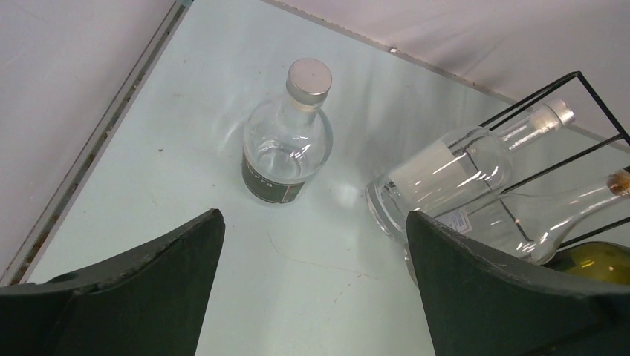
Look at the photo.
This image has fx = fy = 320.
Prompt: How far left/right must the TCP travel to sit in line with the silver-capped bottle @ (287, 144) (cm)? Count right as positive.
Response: -2.5

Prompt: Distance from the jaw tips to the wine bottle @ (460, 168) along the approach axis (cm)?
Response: 15.4

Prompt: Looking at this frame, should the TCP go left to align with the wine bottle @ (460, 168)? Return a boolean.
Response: false

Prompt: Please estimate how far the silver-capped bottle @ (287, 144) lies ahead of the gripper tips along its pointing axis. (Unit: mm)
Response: 137

